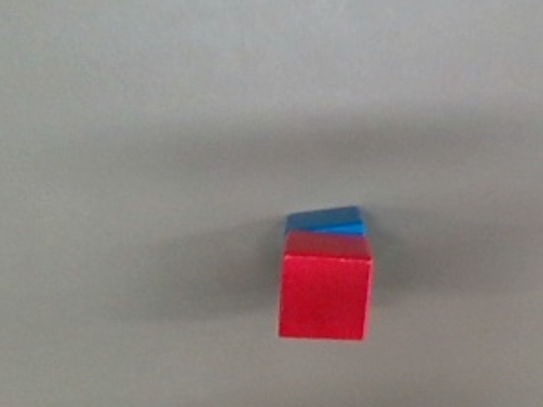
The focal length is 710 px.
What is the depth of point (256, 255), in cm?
47.7
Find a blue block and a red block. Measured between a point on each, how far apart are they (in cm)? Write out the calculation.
Blue block: at (336, 220), depth ≈ 44.3 cm
Red block: at (327, 269), depth ≈ 38.2 cm
Difference in the image plane ≈ 2.5 cm
Depth difference = 44.3 - 38.2 = 6.1 cm
Total distance = sqrt(difference in the image plane^2 + depth difference^2) = sqrt(2.5^2 + 6.1^2) = 6.6 cm
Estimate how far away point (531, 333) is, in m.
0.504
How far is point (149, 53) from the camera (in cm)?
44.3
